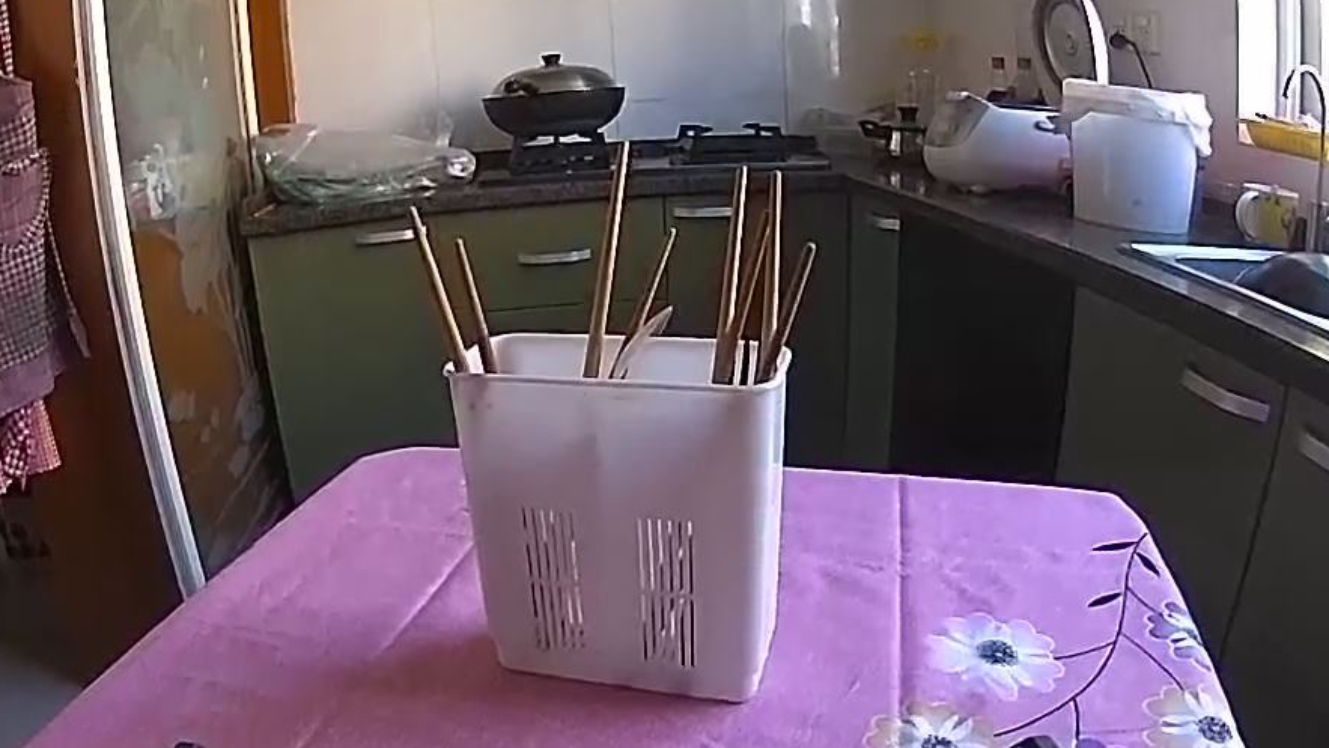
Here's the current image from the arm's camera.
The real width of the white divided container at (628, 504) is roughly 5 in.
